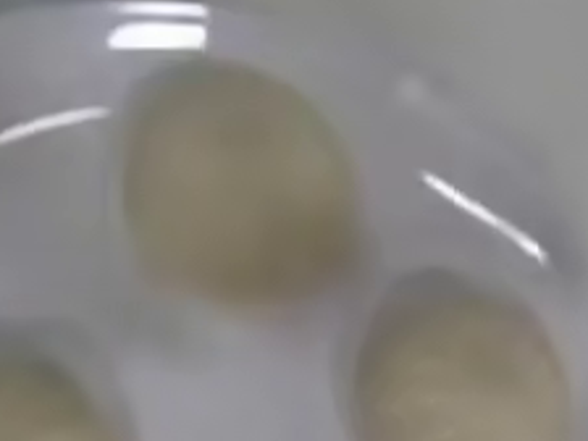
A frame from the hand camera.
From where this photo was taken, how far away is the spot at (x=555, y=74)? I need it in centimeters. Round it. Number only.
35
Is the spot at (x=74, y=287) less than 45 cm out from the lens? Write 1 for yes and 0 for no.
1
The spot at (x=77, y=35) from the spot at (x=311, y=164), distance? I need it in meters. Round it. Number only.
0.09
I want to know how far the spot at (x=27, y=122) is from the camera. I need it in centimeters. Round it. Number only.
31
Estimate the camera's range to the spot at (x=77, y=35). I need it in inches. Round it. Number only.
12
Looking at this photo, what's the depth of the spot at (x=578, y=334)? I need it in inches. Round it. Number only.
13
